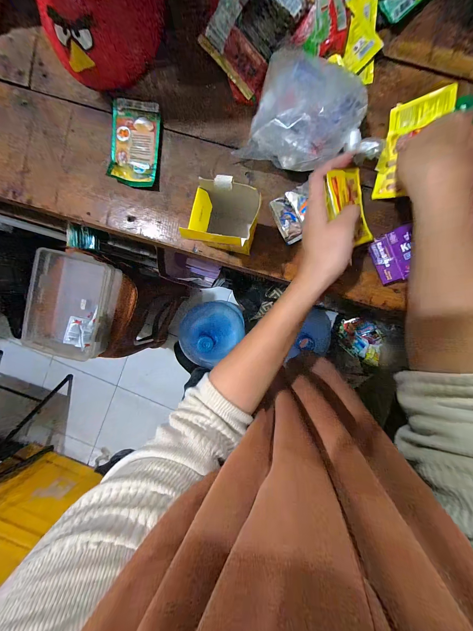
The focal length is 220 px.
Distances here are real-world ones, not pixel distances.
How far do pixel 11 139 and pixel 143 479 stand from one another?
45.0 cm

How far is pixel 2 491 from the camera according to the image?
107.6cm

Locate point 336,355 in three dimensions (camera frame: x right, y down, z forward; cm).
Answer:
(48.7, 19.4, 108.6)

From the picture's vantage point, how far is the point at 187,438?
0.237 meters

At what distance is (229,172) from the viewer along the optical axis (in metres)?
0.297

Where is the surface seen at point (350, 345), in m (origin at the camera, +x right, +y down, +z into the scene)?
(0.542, 0.141, 1.067)

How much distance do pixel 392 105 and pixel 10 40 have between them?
49.0 cm

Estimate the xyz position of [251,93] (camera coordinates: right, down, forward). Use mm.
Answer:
(19, -278, 280)

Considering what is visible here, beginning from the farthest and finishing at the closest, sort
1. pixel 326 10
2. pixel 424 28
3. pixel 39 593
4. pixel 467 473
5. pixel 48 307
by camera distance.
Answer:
pixel 48 307, pixel 424 28, pixel 326 10, pixel 467 473, pixel 39 593

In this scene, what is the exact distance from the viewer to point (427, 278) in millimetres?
217

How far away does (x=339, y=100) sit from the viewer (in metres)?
0.227

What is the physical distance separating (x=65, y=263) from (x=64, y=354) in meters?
0.280

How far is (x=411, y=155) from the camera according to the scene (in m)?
0.209

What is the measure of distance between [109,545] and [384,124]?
49.5 centimetres

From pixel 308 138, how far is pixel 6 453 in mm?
1826

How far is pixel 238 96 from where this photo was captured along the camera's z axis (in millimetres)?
281

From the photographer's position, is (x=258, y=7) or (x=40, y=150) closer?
(x=258, y=7)

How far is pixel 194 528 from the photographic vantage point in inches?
5.94

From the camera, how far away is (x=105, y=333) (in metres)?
0.653

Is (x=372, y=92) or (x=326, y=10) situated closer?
(x=326, y=10)

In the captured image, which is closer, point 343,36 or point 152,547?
point 152,547

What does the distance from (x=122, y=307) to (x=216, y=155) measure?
0.532m

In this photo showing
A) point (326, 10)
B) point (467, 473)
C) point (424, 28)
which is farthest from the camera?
point (424, 28)
